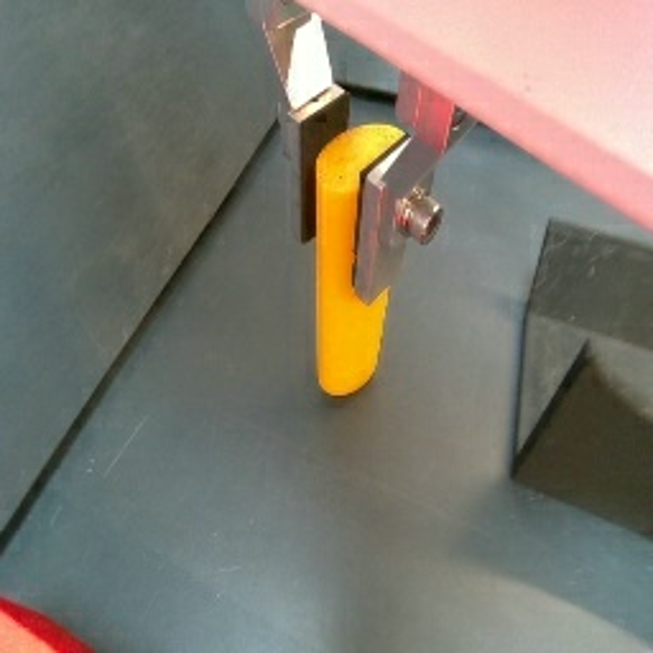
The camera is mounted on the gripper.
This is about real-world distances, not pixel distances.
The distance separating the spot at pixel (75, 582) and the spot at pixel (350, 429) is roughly 13.4 centimeters.
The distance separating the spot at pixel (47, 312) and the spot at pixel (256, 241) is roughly 12.5 centimeters.
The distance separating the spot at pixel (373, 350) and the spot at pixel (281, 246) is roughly 10.4 centimeters.
